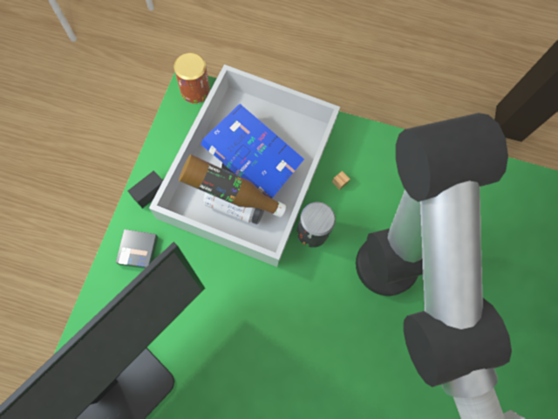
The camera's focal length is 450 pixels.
[request] depth check: pixel (30, 373) vs the box near (137, 249), which is farther
[reply] pixel (30, 373)
[request] depth check: the block near (341, 180) vs pixel (173, 378), which is farther
[reply] block near (341, 180)
[request] depth check: the can near (316, 224) vs pixel (229, 28), which is farther
[reply] pixel (229, 28)
